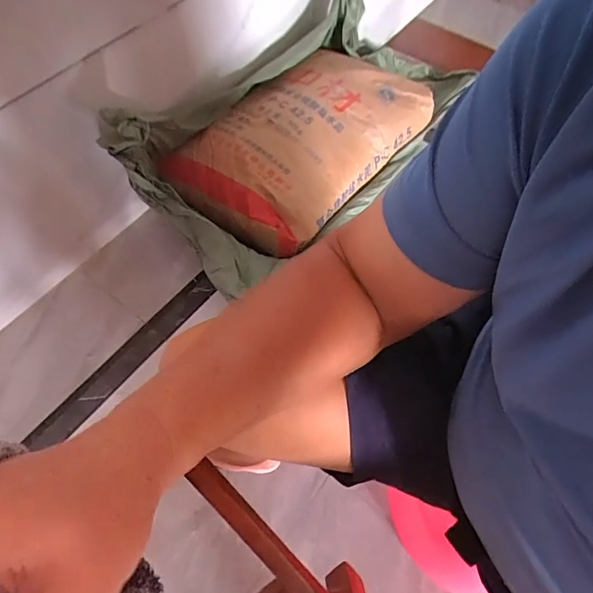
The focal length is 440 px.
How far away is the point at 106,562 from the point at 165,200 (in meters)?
0.76

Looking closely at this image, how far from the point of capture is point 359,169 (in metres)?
1.07

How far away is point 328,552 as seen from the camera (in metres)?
0.77

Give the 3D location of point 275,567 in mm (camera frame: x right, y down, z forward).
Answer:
(-23, 303, 491)

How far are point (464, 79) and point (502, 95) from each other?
1208mm

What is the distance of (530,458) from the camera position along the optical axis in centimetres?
28.7

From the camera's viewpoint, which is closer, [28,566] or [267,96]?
[28,566]

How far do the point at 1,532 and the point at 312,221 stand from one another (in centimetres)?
88.6

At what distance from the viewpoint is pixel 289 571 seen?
0.49 meters

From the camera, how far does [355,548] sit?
78.1 cm

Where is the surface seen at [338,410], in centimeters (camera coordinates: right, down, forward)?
(3.8, 10.1, 39.0)

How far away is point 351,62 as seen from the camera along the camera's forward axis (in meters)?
1.21

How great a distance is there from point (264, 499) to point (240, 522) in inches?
13.57

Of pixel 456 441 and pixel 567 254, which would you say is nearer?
pixel 567 254

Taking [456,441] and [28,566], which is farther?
[456,441]

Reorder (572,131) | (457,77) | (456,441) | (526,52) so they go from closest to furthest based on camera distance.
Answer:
1. (572,131)
2. (526,52)
3. (456,441)
4. (457,77)

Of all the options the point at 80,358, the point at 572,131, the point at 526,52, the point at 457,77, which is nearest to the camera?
the point at 572,131

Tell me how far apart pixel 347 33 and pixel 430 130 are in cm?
34.9

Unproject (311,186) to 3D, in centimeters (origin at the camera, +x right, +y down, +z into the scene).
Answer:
(3.3, -25.0, 99.8)

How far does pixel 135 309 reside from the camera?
104.2cm

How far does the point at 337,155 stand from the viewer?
3.388 feet

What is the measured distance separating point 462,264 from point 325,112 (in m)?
0.88

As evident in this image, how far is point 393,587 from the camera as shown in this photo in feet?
2.45
